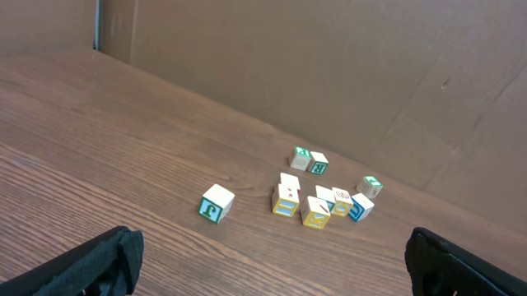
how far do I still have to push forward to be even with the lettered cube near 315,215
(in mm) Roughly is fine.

218

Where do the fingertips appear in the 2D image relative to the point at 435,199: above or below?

below

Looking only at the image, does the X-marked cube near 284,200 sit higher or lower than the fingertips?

higher

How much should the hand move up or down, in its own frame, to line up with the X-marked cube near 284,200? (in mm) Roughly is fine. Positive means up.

-149

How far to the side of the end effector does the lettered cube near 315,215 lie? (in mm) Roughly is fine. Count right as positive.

70

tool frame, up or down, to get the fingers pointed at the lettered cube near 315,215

down

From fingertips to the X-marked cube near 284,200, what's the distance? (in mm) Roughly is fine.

270

